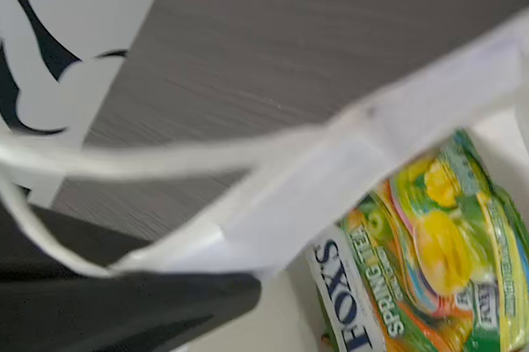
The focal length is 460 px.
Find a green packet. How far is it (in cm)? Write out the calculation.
Position in the image: (432, 284)
Opposite edges: (323, 308), (523, 226)
Size in pixels = √((523 - 323)² + (308 - 226)²) = 216 px
Actual size ≈ 15.1 cm
Depth = focal length × actual size / size in pixels = 460 × 15.1 / 216 = 32.2 cm
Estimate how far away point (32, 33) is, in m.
0.60
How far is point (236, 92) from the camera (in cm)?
51.6
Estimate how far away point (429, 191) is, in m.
0.32
